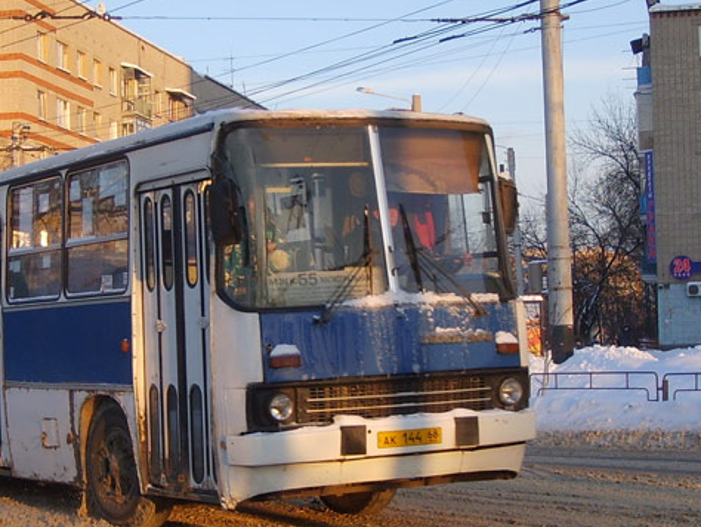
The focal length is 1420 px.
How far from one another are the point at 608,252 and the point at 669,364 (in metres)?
47.4

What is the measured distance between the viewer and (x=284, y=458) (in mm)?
9891

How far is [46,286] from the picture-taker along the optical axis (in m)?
12.9

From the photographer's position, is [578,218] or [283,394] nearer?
[283,394]

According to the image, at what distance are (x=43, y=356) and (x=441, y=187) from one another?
4307 mm

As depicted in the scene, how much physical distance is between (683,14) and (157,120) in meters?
25.6

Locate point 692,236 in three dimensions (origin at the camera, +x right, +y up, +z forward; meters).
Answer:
(14.71, 1.14, 62.66)

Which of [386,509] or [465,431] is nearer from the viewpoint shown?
[465,431]

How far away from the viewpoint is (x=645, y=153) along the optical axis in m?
68.3

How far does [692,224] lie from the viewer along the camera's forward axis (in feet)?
206

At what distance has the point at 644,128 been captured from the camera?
72293 mm

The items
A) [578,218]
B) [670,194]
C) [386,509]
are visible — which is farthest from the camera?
[578,218]

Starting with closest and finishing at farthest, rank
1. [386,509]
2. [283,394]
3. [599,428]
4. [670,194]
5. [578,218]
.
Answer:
[283,394], [386,509], [599,428], [670,194], [578,218]

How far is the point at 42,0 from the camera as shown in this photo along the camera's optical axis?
65.7 m

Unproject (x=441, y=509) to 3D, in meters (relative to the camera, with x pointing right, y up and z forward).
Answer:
(0.83, -2.24, 12.88)

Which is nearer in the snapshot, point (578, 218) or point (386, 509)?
point (386, 509)

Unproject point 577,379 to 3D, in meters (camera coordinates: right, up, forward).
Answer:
(4.65, -2.40, 29.52)

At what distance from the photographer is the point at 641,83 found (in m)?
73.4

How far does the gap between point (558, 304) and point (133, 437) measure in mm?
14823

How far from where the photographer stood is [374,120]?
10694mm

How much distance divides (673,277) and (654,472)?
46.9 metres

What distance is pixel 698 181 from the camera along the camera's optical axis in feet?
206

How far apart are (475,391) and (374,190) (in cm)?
170
